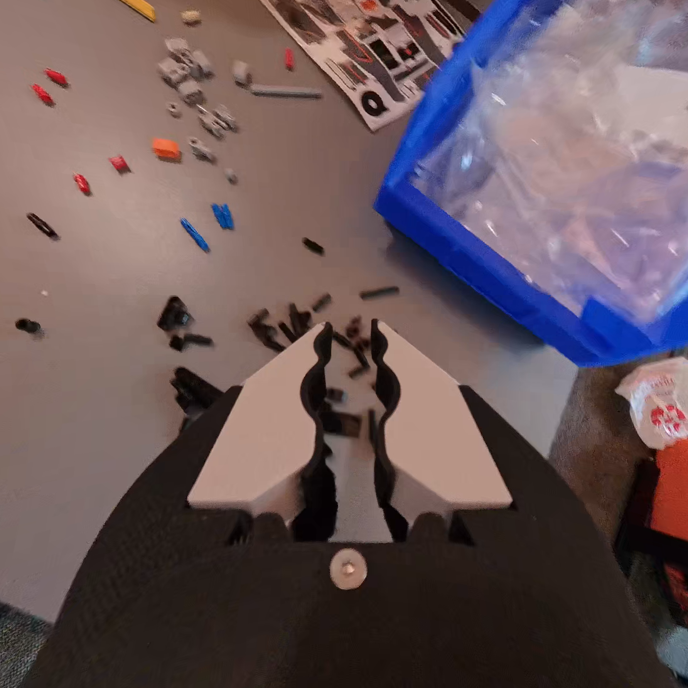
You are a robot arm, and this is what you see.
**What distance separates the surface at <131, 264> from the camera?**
Around 211 mm

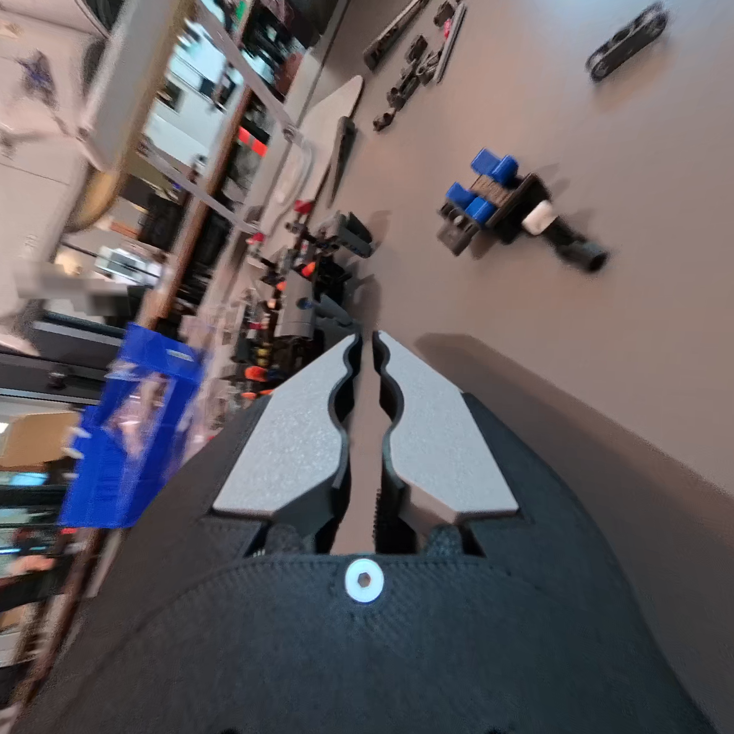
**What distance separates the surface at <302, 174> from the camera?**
Around 358 mm

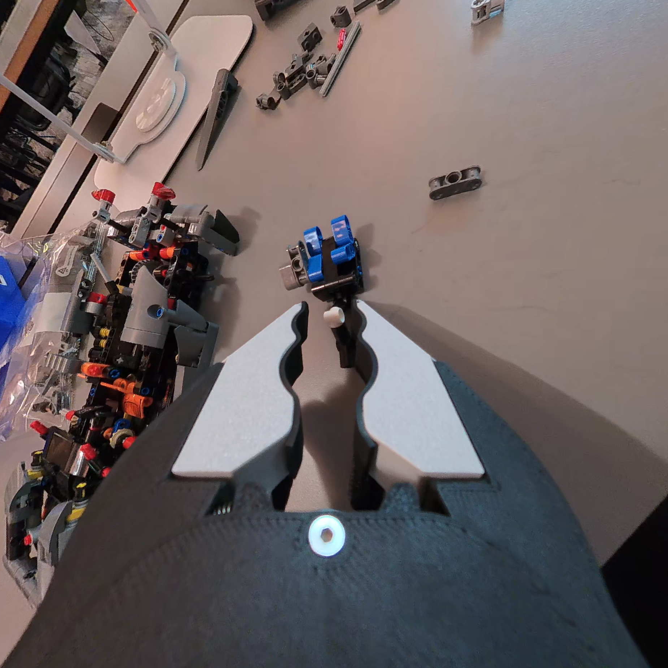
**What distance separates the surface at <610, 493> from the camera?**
Around 97 mm

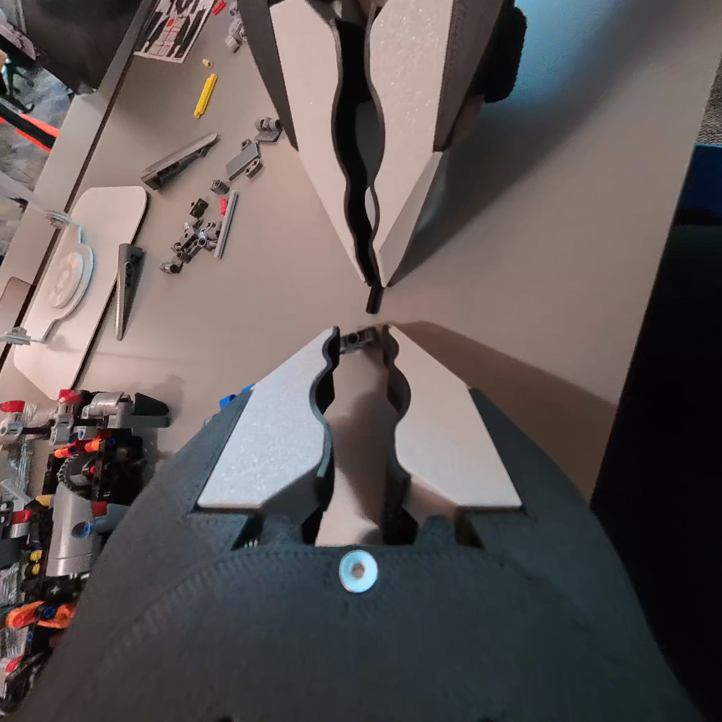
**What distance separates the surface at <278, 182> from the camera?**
Around 218 mm

